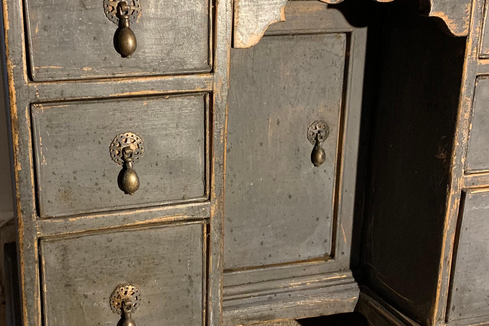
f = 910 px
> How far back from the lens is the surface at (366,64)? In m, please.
1.194
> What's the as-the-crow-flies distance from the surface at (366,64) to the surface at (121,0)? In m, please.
0.418
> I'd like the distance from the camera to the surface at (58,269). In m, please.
0.957
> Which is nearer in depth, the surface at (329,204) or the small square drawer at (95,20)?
small square drawer at (95,20)
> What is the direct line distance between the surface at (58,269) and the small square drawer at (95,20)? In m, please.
0.263
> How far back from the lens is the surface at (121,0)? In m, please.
0.897
